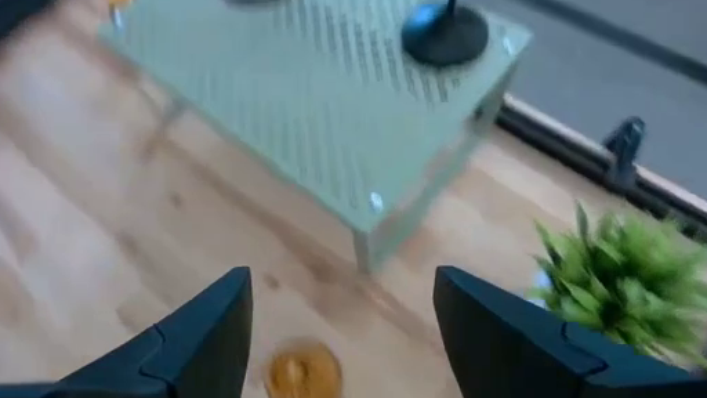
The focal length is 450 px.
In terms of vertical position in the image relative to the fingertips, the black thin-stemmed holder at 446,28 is further up.
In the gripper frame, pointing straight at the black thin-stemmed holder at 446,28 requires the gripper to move up.
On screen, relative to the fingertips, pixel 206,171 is higher.
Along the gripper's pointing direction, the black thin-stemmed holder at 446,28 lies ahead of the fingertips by 27.1 cm.
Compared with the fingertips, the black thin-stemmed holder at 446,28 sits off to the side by 9.4 cm right.
